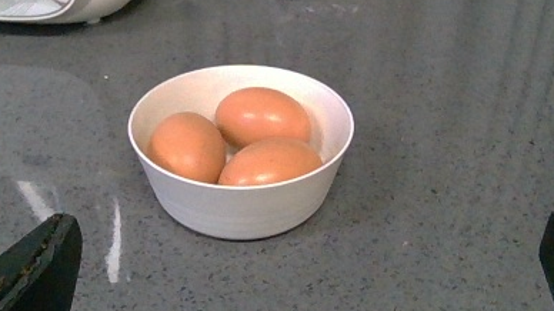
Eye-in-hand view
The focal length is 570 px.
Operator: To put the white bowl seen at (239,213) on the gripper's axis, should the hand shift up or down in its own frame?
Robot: down
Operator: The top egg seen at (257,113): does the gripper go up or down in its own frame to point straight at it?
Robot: down
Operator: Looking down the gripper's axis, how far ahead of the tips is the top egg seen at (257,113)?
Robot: 8.0 in
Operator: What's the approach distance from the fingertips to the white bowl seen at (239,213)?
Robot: 5.1 in
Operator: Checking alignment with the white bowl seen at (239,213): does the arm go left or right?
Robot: left
